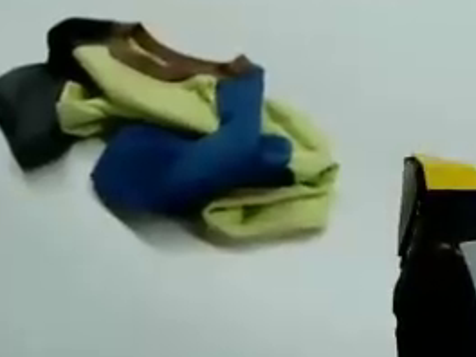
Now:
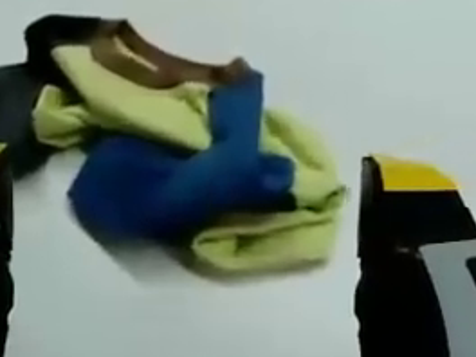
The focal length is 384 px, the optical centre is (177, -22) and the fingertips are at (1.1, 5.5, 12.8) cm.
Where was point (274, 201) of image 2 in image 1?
[274, 175]
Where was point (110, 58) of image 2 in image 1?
[127, 56]
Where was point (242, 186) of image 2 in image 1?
[245, 163]
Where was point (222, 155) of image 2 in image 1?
[227, 137]
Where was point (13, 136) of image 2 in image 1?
[39, 127]
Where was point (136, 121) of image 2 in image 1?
[152, 110]
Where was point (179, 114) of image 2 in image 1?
[190, 103]
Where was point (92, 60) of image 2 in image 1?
[111, 58]
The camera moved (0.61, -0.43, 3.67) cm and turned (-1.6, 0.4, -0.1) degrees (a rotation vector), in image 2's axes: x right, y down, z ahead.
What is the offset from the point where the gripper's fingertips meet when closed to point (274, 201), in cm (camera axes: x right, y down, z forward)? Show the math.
In image 1: (274, 175)
Lens distortion: too large to triangulate
Depth by eye ≈ 18.6 cm
Right of the camera ≈ 5.5 cm
Down from the camera ≈ 12.6 cm
From the fingertips = (right, down, depth) − fingertips = (5.5, 12.6, 18.6) − (1.1, 5.5, 12.8) = (4.4, 7.1, 5.8) cm
If I closed now, would that point be between the fingertips? no
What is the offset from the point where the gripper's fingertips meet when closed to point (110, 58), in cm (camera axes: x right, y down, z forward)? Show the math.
In image 1: (127, 56)
Lens distortion: small
Without the rotation = (127, 56) rotated by (1.6, -0.4, 0.1) degrees = (124, 45)
Disparity in x = 124 − 110 = 14 px
Pixels from centre = 124 − 177 = -53 px
Depth = (focal length × move right − pixels from centre × move ahead) / disparity = (384 × 0.61 − (-53) × 3.67) / 14 = (234.24 − (-194.51)) / 14 = 428.75 / 14 = 30.6 cm
Right of the camera ≈ -5.4 cm
Down from the camera ≈ 6.6 cm
From the fingertips = (right, down, depth) − fingertips = (-5.4, 6.6, 30.6) − (1.1, 5.5, 12.8) = (-6.5, 1.1, 17.8) cm
If I closed now, would that point be between the fingertips? no
